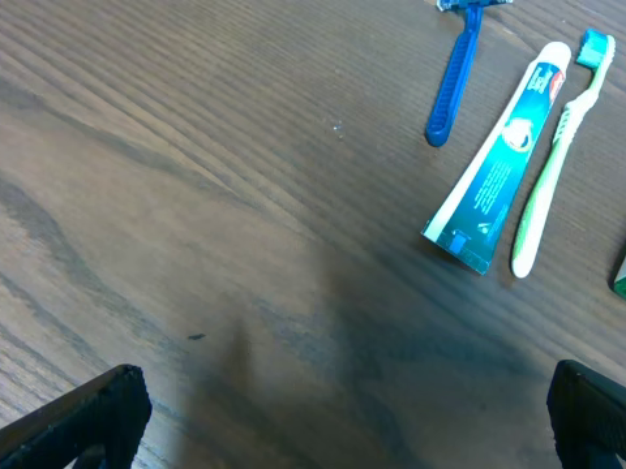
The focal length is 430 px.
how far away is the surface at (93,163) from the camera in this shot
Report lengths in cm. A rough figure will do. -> About 19cm.
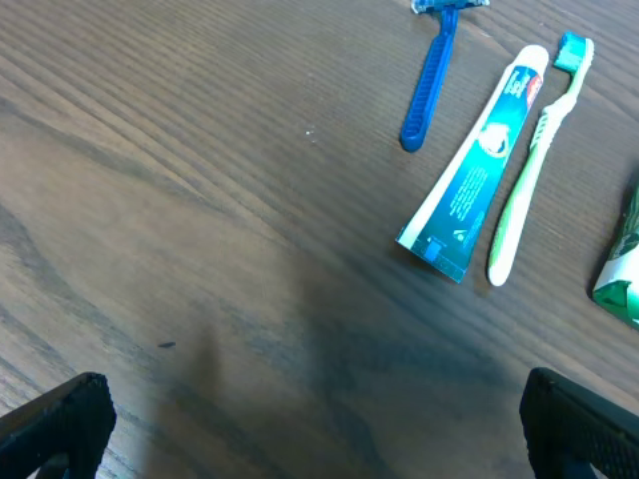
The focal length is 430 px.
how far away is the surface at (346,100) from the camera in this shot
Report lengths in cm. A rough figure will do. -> About 23cm.
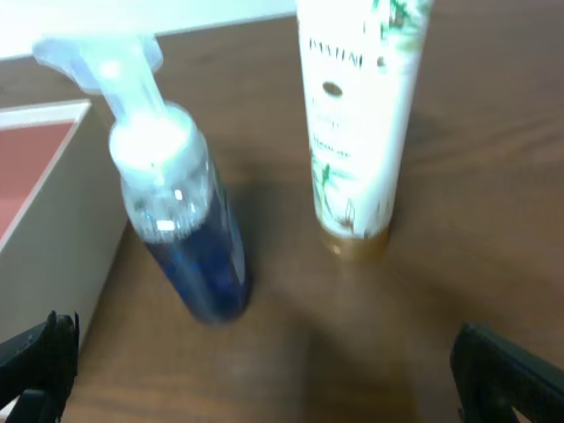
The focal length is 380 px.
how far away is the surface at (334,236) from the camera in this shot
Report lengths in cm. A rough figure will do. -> About 25cm.
